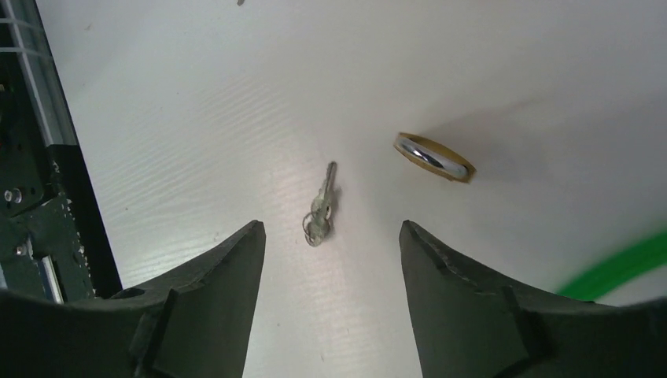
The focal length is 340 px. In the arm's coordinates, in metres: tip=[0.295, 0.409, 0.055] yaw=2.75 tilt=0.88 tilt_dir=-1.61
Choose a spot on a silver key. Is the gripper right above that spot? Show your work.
Silver key: at (318, 227)
Where the gripper would land: (364, 213)
Gap right in the image: about -0.027 m
Gap up in the image: about -0.010 m
Image right, in the arm's axes = (cos(yaw), sin(yaw)) = (cos(2.75), sin(2.75)) = (-0.924, 0.382)
Image up, in the arm's axes = (-sin(yaw), cos(yaw)) = (-0.382, -0.924)
Move = gap right * image right + gap up * image up = -0.027 * (-0.924, 0.382) + (-0.010) * (-0.382, -0.924) = (0.029, -0.001) m
Target = tip + move = (0.295, 0.409) + (0.029, -0.001) = (0.324, 0.408) m
Length of the move = sqrt(0.029^2 + (-0.001)^2) = 0.029 m
Lined up (within 0.02 m)? 0.029 >= 0.02, so no
